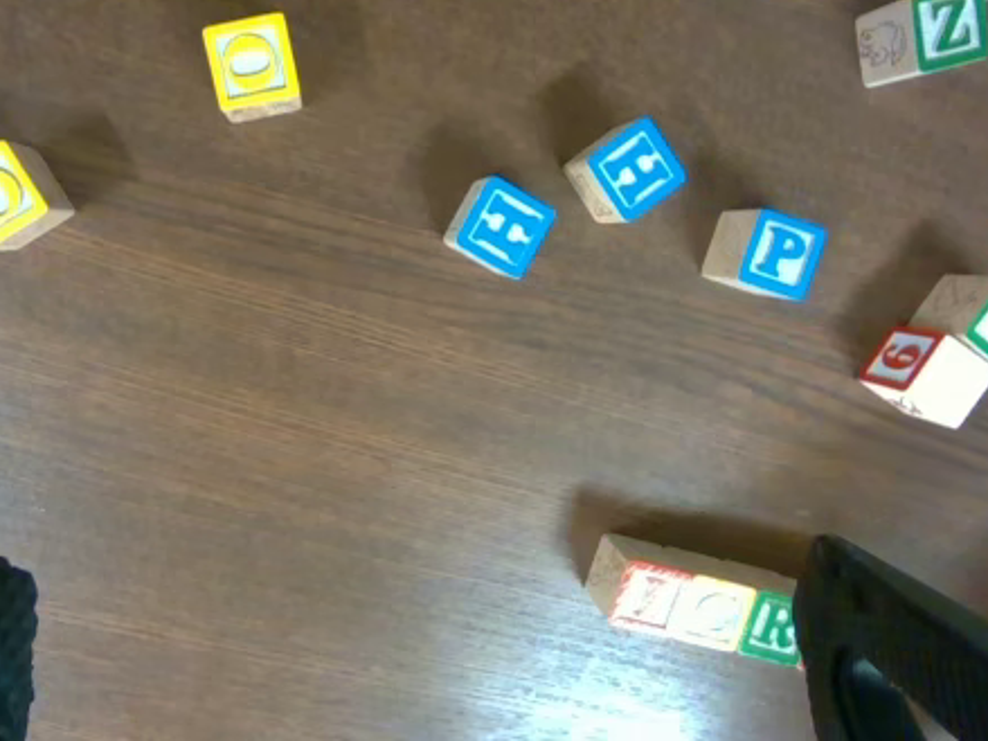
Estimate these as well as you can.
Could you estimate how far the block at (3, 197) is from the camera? About 264 mm from the camera.
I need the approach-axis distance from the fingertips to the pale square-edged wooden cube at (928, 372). Roughly 196 mm ahead of the tips.
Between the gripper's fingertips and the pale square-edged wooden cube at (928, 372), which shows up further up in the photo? In the photo, the pale square-edged wooden cube at (928, 372) appears further up.
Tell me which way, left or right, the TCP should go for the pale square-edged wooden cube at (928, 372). Right, judging by the image.
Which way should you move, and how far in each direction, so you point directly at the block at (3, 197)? Move 141 mm to the left and 2 mm up to align with the block at (3, 197).
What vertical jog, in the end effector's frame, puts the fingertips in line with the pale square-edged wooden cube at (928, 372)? In the gripper's own frame, the vertical correction needed to align with the pale square-edged wooden cube at (928, 372) is 75 mm down.
